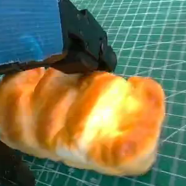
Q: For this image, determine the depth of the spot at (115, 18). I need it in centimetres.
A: 24.7
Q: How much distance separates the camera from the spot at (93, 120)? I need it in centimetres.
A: 12.2
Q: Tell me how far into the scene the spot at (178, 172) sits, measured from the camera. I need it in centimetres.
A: 14.0
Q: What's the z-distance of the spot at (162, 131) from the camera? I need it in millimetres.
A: 158
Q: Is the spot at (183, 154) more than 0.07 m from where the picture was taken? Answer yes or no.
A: yes
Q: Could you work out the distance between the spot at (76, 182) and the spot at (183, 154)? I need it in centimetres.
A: 6.6
